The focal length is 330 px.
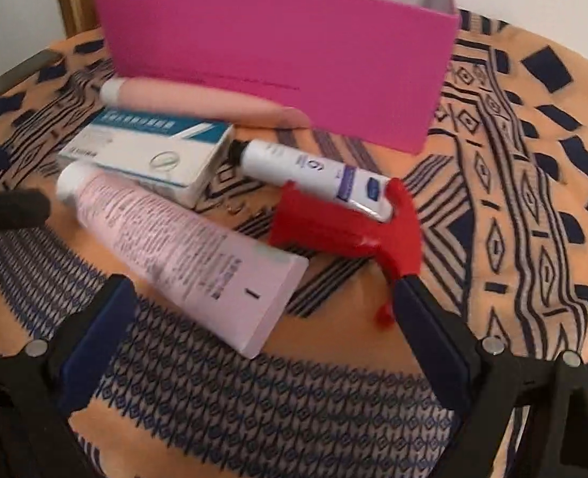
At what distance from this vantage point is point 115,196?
0.15 m

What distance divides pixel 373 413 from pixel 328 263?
79mm

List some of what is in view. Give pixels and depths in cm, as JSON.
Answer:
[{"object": "patterned orange cloth", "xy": [542, 184], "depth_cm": 20.1}, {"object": "peach tube", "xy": [201, 101], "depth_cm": 20.1}]

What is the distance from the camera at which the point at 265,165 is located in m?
0.18

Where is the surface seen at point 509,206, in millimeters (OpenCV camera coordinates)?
(151, -16, 193)

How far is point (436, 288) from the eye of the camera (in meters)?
0.16

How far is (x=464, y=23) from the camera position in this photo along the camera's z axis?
0.993ft

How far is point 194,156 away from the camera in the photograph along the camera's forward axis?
0.19 m

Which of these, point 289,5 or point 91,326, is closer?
point 91,326

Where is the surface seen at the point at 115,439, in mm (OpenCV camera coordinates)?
(-72, 91, 107)

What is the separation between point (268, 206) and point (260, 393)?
105 mm

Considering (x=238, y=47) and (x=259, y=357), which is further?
(x=238, y=47)

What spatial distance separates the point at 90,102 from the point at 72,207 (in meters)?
0.17

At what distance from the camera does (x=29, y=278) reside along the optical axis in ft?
0.48

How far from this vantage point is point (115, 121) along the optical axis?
20.8 centimetres

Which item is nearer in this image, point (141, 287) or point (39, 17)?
point (141, 287)

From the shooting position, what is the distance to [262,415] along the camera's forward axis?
123 mm

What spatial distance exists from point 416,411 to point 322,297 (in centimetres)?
7.2
